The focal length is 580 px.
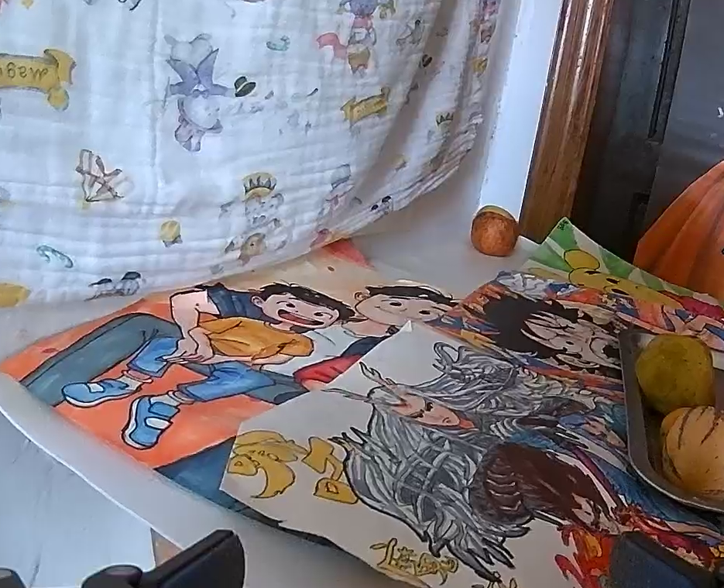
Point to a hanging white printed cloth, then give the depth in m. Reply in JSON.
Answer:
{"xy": [113, 77], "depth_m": 0.280}

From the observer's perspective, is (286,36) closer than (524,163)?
Yes

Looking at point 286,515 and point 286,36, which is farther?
point 286,36

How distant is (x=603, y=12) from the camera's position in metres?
0.72

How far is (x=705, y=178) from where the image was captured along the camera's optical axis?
0.88m

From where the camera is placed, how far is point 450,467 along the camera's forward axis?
24.9cm

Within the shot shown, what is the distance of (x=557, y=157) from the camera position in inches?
31.54

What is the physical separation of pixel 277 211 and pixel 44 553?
0.30m

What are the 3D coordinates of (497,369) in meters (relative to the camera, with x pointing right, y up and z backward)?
(0.091, -0.050, -0.377)

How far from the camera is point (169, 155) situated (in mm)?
325

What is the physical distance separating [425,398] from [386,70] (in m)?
0.30

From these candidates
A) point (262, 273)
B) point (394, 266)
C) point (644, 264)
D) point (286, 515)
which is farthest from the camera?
point (644, 264)

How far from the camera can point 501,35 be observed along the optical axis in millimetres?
767

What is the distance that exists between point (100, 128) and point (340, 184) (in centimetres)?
23.1

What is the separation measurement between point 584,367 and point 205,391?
0.28 meters

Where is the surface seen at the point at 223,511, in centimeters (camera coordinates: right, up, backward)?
(-5.5, -8.1, -20.5)

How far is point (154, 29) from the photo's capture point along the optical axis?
293 millimetres

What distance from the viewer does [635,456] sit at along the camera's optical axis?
269 mm
